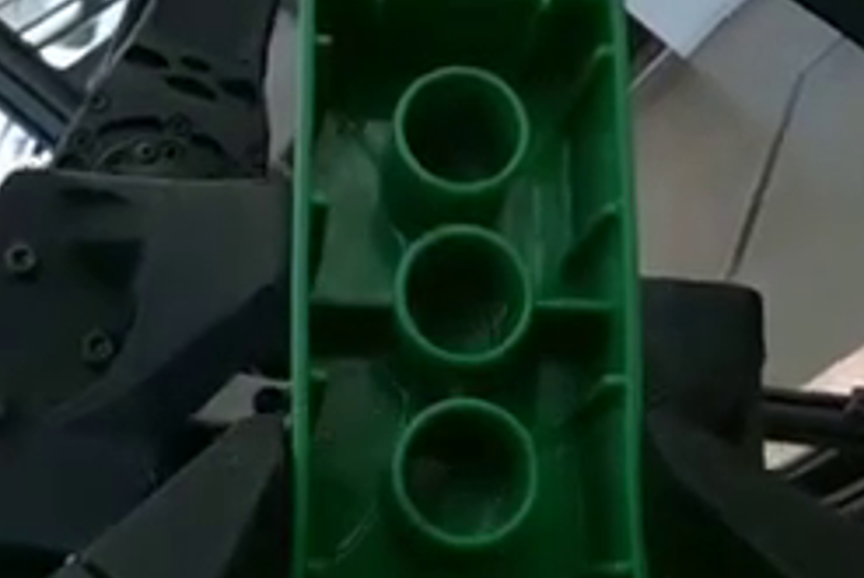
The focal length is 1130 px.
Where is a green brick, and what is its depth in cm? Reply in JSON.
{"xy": [463, 306], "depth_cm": 11.3}
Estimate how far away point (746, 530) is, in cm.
7.8
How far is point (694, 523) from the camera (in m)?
0.08
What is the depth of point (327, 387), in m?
0.11
